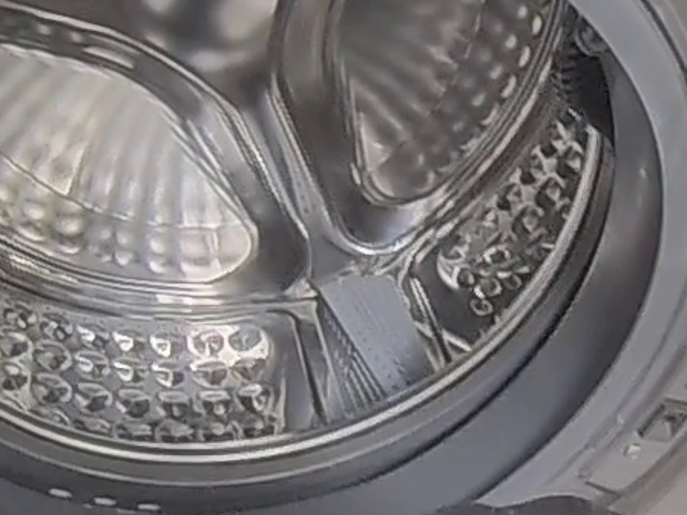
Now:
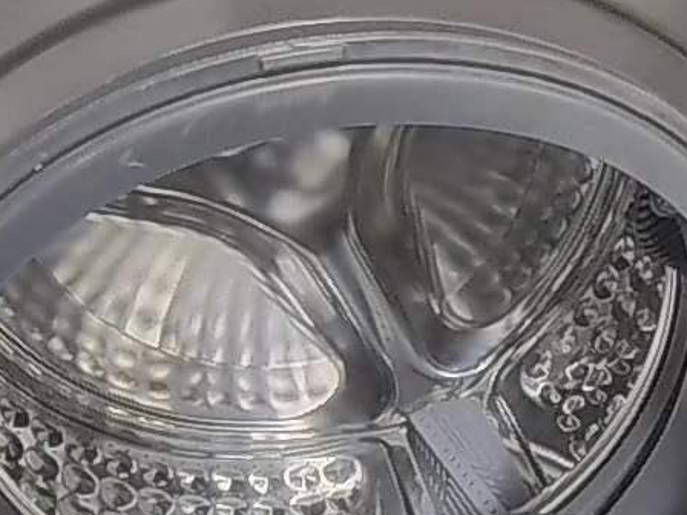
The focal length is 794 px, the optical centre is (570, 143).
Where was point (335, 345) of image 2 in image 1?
[250, 210]
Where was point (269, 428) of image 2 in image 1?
[176, 291]
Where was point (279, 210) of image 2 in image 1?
[203, 59]
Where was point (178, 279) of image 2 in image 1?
[95, 130]
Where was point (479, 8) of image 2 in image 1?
out of view
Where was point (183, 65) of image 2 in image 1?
out of view
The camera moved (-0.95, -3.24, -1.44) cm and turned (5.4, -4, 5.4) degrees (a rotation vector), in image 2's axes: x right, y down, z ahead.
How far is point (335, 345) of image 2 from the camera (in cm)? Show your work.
Same point in image 1: (250, 210)
Lens distortion: too large to triangulate
Depth ≈ 56.6 cm
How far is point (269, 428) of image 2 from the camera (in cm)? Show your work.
Same point in image 1: (176, 291)
Lens distortion: too large to triangulate
Depth ≈ 55.3 cm
